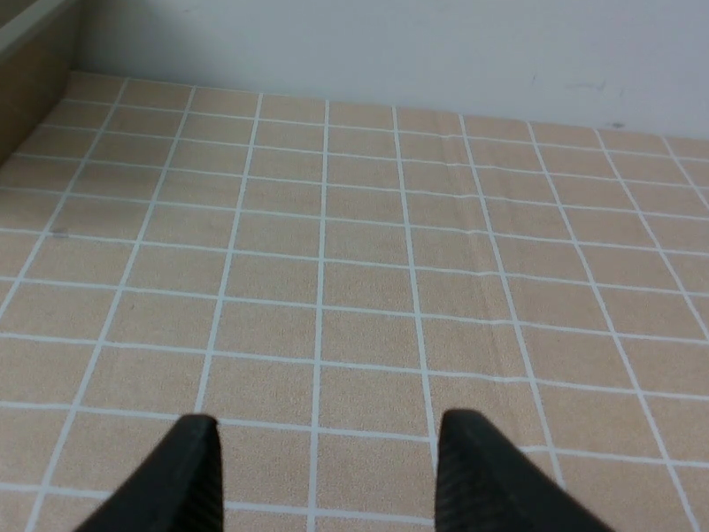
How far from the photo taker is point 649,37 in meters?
0.553

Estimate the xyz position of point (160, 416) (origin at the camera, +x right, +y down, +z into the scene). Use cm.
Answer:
(-7.7, 6.0, 31.6)

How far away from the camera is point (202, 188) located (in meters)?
0.460

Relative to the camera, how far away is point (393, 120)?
0.564 metres

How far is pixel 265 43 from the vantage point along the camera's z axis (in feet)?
1.839

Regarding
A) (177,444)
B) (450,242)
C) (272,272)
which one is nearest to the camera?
(177,444)

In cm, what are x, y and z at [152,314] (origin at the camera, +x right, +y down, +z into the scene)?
(-9.3, 2.2, 36.5)

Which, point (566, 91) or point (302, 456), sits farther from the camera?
point (566, 91)

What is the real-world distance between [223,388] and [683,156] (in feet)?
1.270

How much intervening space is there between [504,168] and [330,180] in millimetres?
118

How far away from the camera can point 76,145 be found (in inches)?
19.03

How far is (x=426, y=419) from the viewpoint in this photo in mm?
334

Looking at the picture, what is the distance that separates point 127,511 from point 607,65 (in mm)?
544

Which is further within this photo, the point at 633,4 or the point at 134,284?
the point at 633,4

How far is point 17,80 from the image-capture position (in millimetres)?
421

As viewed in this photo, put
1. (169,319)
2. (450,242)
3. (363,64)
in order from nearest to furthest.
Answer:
1. (169,319)
2. (450,242)
3. (363,64)

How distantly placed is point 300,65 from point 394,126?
81 mm

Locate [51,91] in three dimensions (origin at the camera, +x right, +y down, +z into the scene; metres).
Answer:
(-0.191, -0.110, 0.497)

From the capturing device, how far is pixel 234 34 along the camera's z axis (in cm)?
55.8

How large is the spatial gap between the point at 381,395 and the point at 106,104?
0.307 meters

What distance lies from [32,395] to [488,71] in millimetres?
386

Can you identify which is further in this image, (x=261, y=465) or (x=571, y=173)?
(x=571, y=173)

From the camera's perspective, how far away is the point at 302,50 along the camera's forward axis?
0.563 m
